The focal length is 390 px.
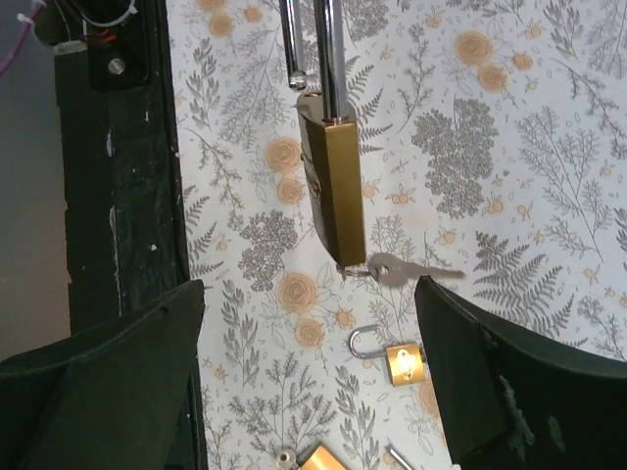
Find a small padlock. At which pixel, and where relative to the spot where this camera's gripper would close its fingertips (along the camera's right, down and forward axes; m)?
(404, 363), offset (0.087, 0.099, 0.214)

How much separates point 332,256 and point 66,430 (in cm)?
8.5

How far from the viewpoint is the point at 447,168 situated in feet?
1.311

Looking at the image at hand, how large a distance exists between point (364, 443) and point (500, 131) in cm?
34.3

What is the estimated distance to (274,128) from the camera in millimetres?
417

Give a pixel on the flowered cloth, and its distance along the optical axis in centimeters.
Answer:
(519,147), 39.9 centimeters

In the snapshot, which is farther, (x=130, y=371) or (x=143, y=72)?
(x=143, y=72)

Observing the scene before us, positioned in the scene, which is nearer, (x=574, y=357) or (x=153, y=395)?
(x=574, y=357)

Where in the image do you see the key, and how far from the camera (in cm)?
[404,271], 38.6 cm

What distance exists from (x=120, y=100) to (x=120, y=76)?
0.027 m

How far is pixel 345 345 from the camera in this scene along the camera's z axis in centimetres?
38.0

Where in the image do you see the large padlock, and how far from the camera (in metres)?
(333, 187), 0.110 metres

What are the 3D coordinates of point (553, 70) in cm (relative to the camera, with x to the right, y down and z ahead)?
(25.7, -18.2, 40.9)

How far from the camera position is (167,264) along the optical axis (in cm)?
40.5

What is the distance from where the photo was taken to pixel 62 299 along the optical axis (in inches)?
15.91

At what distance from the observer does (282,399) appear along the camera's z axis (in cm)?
37.6

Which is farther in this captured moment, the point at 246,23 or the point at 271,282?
the point at 246,23

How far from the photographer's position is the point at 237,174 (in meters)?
0.412

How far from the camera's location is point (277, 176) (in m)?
0.409

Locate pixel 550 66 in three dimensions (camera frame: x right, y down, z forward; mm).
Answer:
(254, -187, 410)

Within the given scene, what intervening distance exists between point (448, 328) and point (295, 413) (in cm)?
30.1
